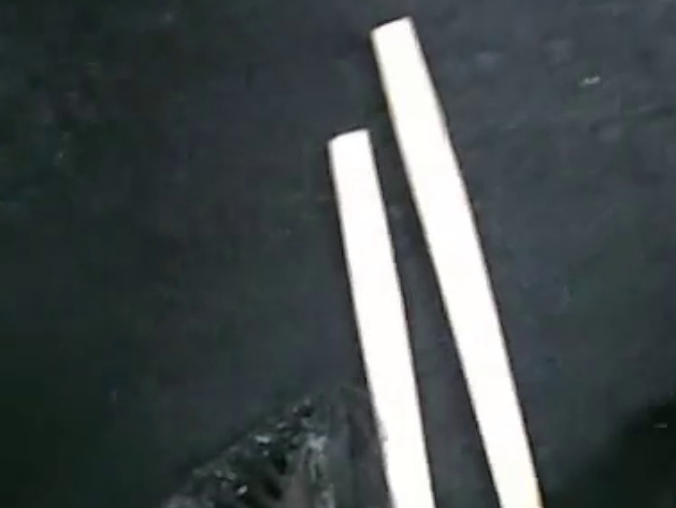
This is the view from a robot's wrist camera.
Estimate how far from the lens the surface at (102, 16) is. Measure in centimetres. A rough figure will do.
around 13 centimetres

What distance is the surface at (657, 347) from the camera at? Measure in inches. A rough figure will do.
around 5 inches

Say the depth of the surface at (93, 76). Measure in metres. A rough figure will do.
around 0.13 metres

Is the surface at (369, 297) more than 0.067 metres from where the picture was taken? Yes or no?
yes

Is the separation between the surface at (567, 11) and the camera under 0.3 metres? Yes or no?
yes

